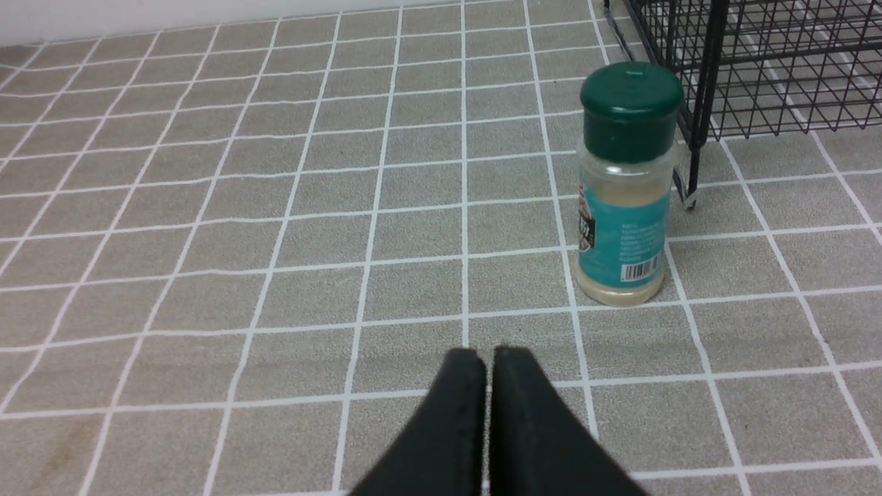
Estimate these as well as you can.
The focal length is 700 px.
1. Determine if the rack at (x=788, y=28) sits right or left of the jar in the picture.
right
2. Does the rack at (x=788, y=28) need to move down or up in the image so that it reaches the jar?
down
3. relative to the camera, is the jar farther or closer than the rack at (x=788, y=28)?
closer
4. Would the robot find the jar narrow enough for its fingers, which open to 2.4 cm?
no
